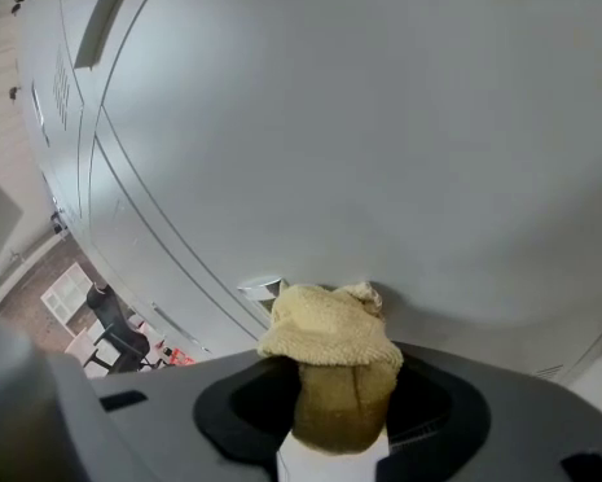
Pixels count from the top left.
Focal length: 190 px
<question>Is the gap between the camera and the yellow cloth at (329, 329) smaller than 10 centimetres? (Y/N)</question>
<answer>Y</answer>
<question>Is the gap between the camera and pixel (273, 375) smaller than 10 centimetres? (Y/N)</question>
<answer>Y</answer>
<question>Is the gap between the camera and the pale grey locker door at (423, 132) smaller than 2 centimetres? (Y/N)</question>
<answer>N</answer>
